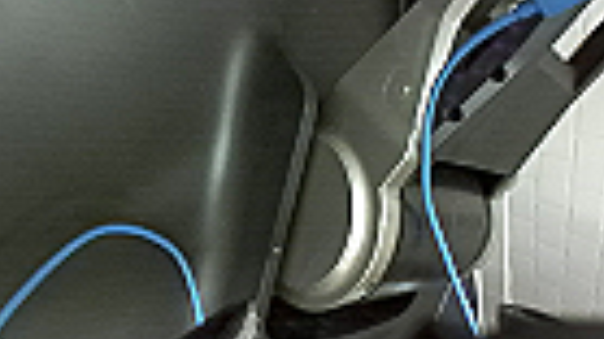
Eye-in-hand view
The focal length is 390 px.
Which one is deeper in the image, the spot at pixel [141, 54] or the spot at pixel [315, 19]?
the spot at pixel [315, 19]
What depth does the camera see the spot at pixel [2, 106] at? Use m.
0.184m
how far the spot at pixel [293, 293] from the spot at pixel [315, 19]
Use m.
0.233m
